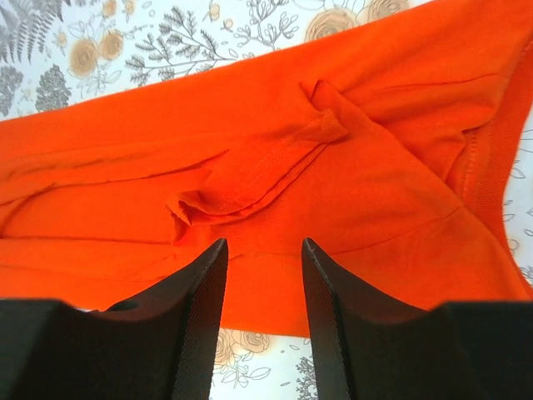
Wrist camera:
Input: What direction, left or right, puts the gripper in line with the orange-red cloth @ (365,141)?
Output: right
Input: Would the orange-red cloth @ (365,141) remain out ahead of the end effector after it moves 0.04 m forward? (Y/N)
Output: Y
